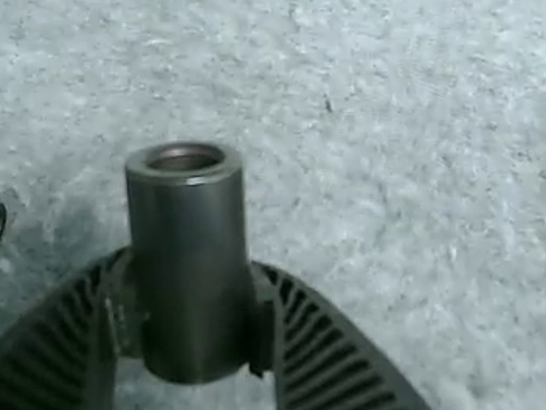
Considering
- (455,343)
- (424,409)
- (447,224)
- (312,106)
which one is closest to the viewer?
(424,409)

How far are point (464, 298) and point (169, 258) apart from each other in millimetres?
133

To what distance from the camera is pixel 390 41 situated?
29.8 centimetres

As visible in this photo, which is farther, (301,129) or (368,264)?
(301,129)

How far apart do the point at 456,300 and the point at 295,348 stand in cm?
12.5

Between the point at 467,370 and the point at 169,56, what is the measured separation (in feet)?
0.50

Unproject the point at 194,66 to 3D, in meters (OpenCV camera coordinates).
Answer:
(-0.030, -0.054, 0.265)

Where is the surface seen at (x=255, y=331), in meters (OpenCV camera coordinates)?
(-0.003, 0.021, 0.117)

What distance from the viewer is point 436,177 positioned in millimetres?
249

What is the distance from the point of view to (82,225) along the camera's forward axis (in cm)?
21.2

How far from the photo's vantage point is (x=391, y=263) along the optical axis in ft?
0.72

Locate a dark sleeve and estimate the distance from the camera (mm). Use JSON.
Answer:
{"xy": [186, 247], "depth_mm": 108}

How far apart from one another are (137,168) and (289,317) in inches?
1.31

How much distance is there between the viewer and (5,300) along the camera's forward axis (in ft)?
0.64

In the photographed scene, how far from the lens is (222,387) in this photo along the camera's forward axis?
18.7 cm

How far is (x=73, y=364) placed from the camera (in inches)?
3.77

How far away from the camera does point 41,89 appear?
0.25 m

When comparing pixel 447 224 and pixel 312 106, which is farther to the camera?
pixel 312 106
